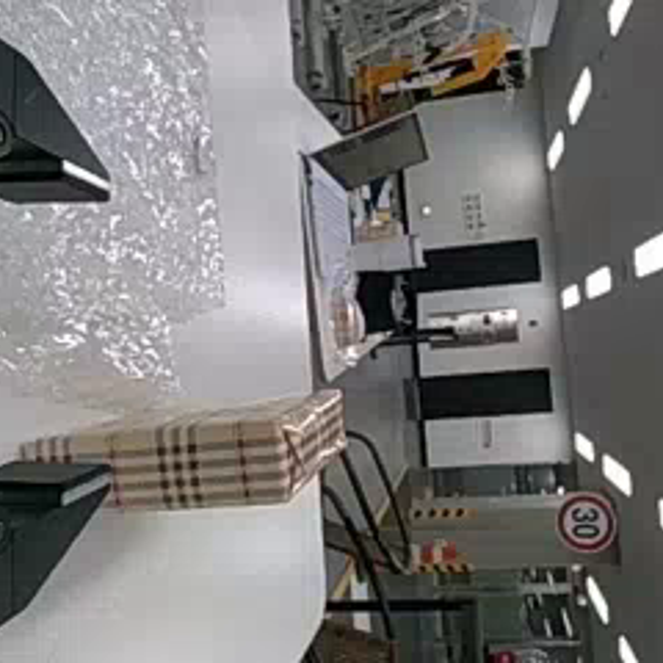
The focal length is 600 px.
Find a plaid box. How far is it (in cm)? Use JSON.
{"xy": [233, 457], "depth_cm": 21.3}
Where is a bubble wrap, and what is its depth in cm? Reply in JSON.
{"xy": [53, 285], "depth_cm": 24.4}
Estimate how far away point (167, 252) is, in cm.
32.9
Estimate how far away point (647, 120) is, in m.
5.227
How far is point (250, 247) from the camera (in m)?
0.530
